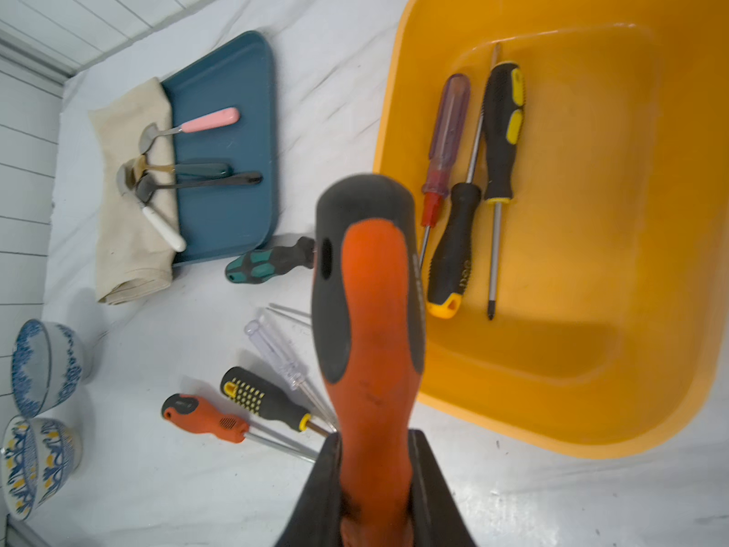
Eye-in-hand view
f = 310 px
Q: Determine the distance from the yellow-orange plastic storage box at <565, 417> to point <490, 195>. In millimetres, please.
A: 127
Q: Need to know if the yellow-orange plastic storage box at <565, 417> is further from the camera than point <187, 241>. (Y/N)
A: N
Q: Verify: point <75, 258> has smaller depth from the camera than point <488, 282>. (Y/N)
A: N
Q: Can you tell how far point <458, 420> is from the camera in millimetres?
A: 218
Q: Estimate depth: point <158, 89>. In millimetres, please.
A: 388
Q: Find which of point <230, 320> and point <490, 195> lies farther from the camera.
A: point <230, 320>
